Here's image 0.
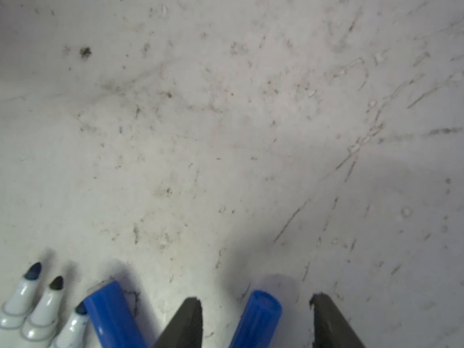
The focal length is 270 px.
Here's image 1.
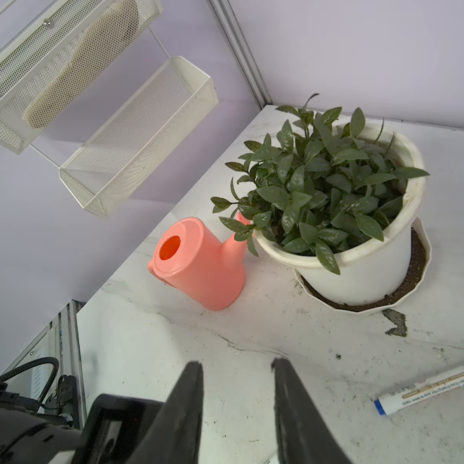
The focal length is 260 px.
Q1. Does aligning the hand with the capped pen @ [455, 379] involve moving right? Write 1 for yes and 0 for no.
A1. 1

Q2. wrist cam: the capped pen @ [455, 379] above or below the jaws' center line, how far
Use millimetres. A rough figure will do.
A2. Down by 134 millimeters.

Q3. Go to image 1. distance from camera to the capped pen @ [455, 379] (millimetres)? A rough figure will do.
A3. 234 millimeters.

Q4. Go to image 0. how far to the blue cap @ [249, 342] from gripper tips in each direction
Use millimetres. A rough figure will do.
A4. Left by 1 millimeter, down by 15 millimeters, back by 2 millimeters.

